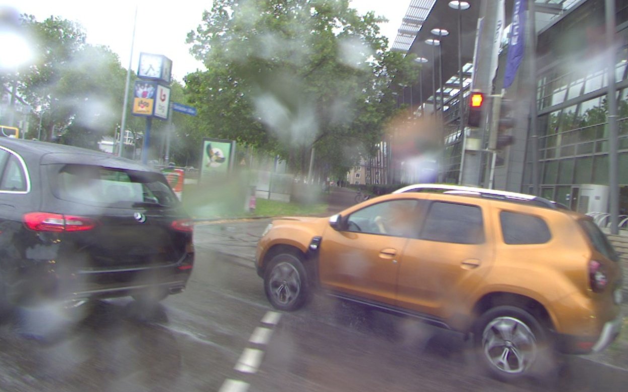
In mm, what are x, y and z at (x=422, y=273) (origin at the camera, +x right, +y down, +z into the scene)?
(1089, 742, 4891)

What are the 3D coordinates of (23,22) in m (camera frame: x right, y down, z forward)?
(-36.51, -21.18, 67.43)

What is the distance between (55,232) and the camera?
13.0 ft

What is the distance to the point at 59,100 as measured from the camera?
60.6 metres

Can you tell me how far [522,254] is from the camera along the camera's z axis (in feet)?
14.4

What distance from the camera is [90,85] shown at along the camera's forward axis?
205ft

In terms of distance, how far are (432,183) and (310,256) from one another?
63.5ft

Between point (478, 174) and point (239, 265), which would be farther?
point (239, 265)

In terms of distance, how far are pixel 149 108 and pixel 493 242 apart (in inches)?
716

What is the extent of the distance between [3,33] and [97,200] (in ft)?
220

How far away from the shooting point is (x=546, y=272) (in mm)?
4161

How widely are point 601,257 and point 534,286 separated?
0.61 meters

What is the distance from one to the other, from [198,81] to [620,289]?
1213 inches

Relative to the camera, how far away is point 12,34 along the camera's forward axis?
6077 cm

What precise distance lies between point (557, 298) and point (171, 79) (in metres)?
19.7

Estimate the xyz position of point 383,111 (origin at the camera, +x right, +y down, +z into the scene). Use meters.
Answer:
(5.12, -5.89, 35.88)

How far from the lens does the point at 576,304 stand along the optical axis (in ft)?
13.2

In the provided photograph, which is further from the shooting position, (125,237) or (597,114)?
(597,114)

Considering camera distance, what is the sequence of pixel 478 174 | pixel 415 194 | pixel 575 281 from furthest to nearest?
pixel 415 194 > pixel 478 174 > pixel 575 281

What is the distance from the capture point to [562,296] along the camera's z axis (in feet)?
13.4

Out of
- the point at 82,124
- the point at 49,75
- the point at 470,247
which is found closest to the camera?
the point at 470,247

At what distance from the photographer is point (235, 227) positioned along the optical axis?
13386 mm

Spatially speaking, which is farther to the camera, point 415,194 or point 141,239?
point 415,194
